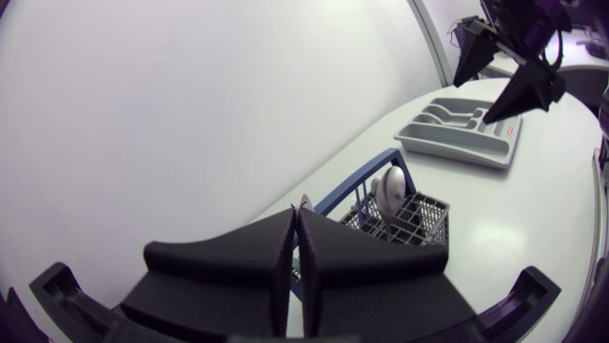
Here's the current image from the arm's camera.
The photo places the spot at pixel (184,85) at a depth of 592 millimetres.
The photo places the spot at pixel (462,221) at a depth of 297 millimetres.
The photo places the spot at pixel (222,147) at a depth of 668 millimetres.
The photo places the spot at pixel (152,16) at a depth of 501 millimetres.
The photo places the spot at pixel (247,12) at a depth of 637 millimetres.
